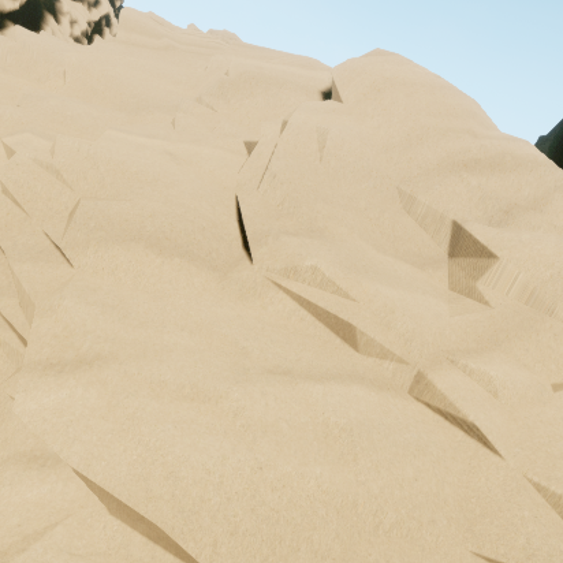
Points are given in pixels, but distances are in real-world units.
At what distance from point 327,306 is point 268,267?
510 millimetres

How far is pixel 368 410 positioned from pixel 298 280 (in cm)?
99

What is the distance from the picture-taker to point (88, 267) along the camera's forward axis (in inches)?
115

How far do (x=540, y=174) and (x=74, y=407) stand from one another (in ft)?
14.1

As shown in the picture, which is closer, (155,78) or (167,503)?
(167,503)

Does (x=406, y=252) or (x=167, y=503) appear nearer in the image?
(x=167, y=503)

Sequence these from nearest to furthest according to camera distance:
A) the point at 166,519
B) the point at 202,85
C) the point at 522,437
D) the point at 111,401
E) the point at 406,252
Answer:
the point at 166,519, the point at 111,401, the point at 522,437, the point at 406,252, the point at 202,85

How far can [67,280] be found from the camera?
282cm

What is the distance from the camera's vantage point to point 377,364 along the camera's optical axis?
10.4 feet

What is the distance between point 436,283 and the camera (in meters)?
3.82

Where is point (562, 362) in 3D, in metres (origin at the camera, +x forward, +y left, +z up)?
(3.25, -1.98, -0.56)

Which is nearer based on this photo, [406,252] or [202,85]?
[406,252]

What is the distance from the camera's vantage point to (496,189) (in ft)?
13.5

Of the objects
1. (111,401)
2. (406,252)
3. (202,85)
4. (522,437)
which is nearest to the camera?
(111,401)

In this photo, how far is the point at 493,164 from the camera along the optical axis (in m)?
4.18

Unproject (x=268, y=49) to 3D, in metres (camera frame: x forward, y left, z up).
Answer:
(6.92, 0.22, 3.81)

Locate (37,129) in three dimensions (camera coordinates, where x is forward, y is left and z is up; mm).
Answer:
(4040, 2371, 1487)

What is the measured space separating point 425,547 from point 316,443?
0.75 m

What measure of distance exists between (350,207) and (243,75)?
2.59 m

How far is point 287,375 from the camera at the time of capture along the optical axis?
275 centimetres

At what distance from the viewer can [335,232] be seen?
360 centimetres

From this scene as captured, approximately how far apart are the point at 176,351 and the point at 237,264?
94cm

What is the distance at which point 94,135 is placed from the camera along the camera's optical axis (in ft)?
14.3
